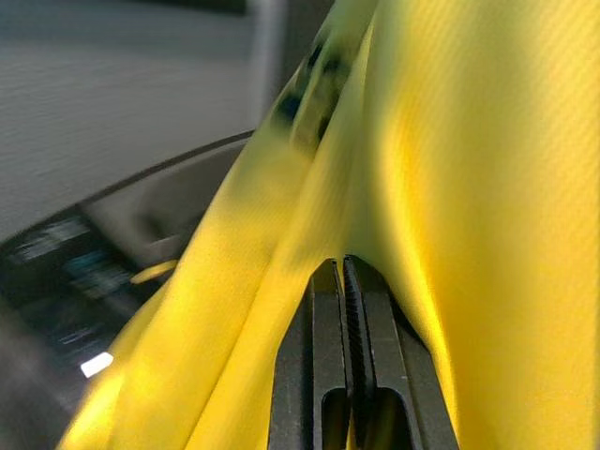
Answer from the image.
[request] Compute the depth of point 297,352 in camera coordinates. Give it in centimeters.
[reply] Approx. 7.3 cm
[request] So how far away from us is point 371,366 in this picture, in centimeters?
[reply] Approx. 6.8 cm
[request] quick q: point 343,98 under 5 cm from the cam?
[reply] No
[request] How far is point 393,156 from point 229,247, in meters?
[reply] Approx. 0.067 m
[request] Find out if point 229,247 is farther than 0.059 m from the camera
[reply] Yes
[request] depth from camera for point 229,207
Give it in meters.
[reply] Approx. 0.131 m
